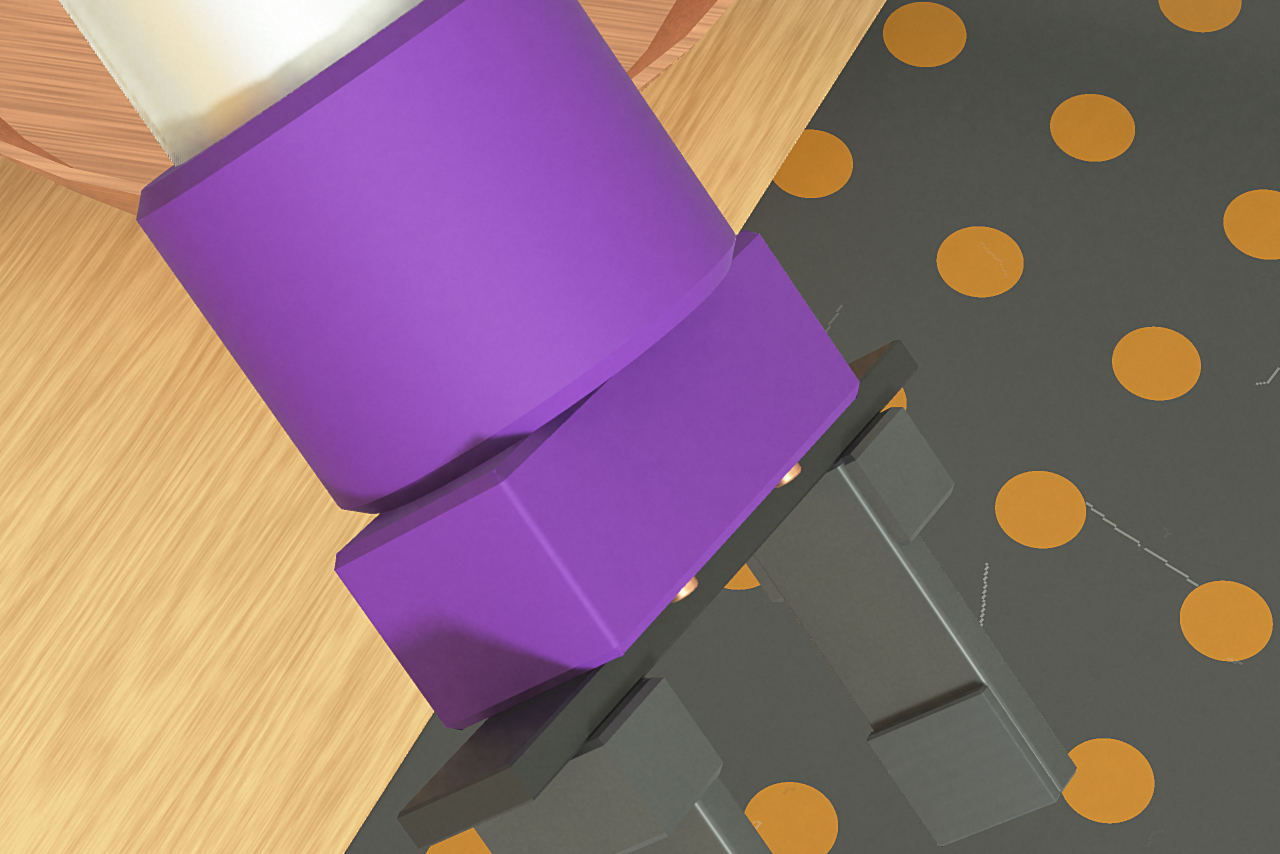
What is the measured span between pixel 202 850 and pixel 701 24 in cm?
20.7

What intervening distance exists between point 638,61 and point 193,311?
11.7 cm

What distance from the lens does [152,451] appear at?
782mm

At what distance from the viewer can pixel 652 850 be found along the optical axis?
49.9cm

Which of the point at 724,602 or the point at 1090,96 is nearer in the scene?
the point at 724,602

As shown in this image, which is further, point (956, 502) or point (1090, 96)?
point (1090, 96)

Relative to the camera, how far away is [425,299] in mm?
483

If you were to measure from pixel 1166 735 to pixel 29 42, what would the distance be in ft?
1.002

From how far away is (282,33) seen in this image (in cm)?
48.5

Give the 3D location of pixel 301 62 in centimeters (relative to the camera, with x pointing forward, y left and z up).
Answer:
(48.6, 4.5, 4.9)

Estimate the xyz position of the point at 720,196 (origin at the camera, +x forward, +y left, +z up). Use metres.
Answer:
(0.816, -0.018, 0.052)

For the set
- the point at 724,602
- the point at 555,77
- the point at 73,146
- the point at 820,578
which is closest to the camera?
the point at 555,77

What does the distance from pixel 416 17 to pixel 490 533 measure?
69mm

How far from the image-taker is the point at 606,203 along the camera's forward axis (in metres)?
0.490

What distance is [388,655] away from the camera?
0.754m

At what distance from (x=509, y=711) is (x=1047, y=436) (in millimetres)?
306

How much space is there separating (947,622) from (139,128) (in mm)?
334

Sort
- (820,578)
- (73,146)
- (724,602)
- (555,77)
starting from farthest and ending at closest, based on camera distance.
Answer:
1. (73,146)
2. (724,602)
3. (820,578)
4. (555,77)

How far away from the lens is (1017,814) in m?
0.553

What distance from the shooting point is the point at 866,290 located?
80.3 centimetres

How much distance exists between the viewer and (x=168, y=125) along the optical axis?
1.636 feet

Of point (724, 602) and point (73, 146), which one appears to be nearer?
point (724, 602)

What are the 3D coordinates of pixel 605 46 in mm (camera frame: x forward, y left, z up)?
(507, 5, 53)
